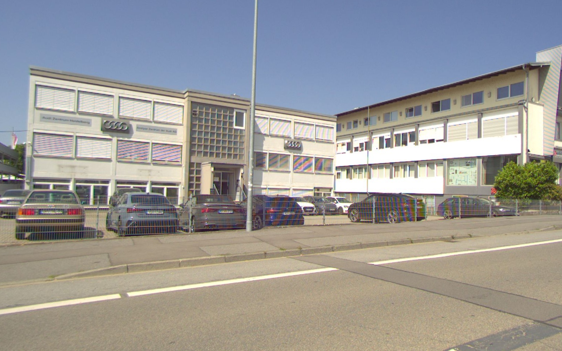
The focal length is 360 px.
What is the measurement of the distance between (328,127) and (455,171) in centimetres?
1277

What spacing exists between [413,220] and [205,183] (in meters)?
16.6

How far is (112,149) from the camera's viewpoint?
2620cm

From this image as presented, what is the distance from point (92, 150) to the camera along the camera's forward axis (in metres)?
25.6

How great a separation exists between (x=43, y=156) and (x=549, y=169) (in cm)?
3545

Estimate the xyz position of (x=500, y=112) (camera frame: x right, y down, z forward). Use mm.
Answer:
(18866, -5223, 31057)

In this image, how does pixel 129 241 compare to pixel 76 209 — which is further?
pixel 76 209

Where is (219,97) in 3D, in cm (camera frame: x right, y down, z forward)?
(-495, -606, 2935)

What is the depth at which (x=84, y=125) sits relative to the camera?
25.3 m

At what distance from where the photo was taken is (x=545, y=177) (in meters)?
26.5

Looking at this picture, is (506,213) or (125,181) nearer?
(506,213)

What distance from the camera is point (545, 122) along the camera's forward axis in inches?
1204

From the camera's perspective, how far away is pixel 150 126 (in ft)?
90.3

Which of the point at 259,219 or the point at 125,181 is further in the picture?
the point at 125,181

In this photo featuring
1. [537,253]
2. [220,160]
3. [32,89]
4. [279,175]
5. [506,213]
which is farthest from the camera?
[279,175]

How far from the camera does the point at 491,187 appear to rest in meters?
31.1

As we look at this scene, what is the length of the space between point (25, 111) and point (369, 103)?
34.6 metres

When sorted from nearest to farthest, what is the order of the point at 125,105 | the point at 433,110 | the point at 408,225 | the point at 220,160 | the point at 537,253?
the point at 537,253 → the point at 408,225 → the point at 125,105 → the point at 220,160 → the point at 433,110

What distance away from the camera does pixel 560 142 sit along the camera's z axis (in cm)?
3286

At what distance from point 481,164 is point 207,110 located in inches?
964

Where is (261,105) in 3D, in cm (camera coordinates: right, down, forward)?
(-175, -595, 3230)

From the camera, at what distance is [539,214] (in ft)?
62.9

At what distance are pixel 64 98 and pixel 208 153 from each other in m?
10.4
